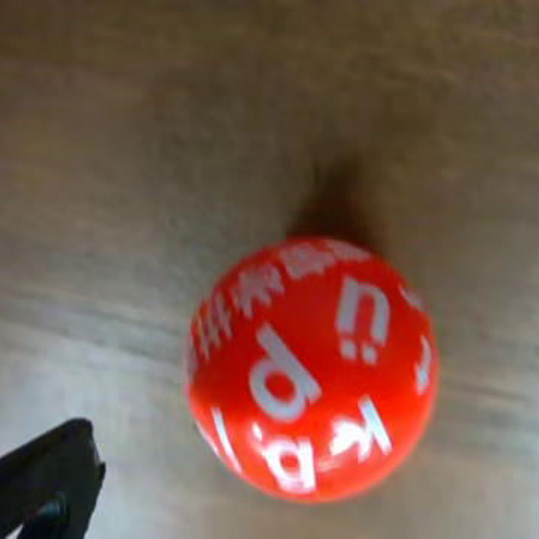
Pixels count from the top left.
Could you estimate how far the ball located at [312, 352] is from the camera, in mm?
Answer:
about 99 mm
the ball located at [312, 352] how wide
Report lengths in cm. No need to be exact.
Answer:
about 6 cm
